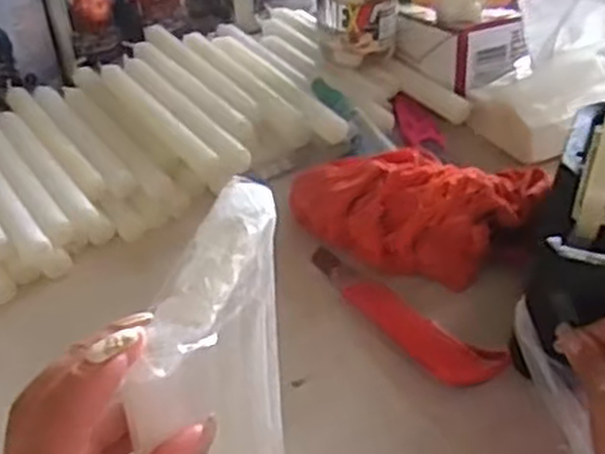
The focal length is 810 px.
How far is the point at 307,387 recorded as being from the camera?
1.702ft

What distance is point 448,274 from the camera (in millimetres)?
576

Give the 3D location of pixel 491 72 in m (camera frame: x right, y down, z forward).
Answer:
(0.172, -0.141, 0.756)

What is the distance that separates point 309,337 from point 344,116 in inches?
9.17

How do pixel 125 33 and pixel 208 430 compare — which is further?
pixel 125 33

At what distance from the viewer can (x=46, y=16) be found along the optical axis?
2.705 ft

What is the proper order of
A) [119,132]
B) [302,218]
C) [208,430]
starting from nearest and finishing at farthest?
1. [208,430]
2. [302,218]
3. [119,132]

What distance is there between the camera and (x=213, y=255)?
1.012 ft

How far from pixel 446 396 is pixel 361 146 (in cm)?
25.5

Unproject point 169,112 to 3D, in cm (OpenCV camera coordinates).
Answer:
(-11.7, -10.0, 70.4)

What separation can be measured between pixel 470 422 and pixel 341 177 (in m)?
0.20

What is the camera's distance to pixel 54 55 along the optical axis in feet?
2.77

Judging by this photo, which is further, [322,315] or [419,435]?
[322,315]

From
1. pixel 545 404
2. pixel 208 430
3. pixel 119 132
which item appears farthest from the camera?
pixel 119 132

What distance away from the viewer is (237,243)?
313 millimetres

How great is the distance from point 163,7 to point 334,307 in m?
0.45

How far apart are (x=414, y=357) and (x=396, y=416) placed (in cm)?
4.1

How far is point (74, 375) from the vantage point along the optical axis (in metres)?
0.23

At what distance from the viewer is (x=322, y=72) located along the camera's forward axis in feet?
2.44

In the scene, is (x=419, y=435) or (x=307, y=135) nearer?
(x=419, y=435)

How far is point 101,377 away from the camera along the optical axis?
0.23 meters

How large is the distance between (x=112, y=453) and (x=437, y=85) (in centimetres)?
54.2

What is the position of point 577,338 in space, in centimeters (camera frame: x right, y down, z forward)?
(15.4, 6.3, 45.8)
